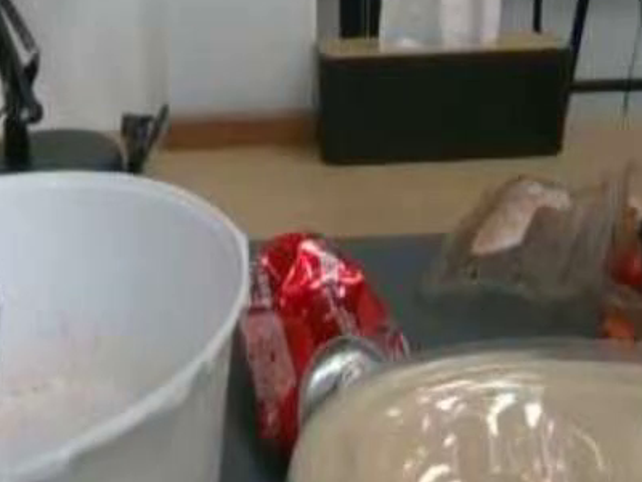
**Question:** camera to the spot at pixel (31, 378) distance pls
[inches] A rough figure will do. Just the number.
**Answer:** 17

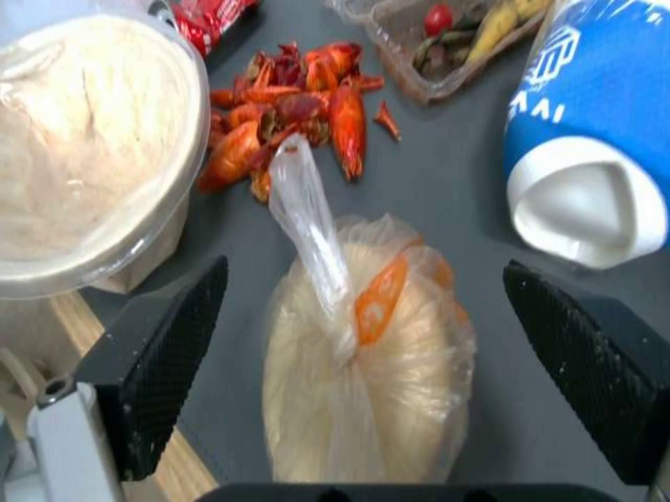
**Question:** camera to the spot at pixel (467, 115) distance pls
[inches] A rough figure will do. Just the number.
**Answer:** 10

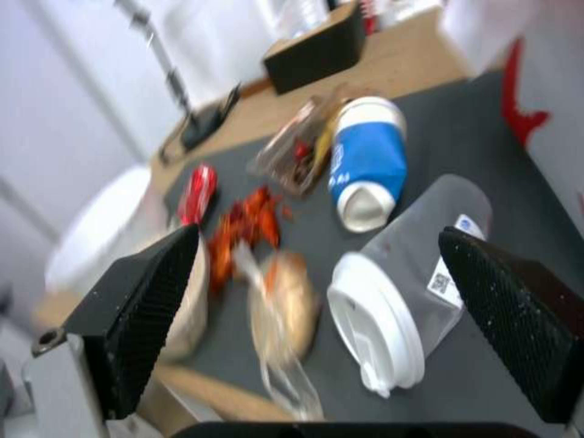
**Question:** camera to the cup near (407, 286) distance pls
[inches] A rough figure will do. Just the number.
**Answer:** 9

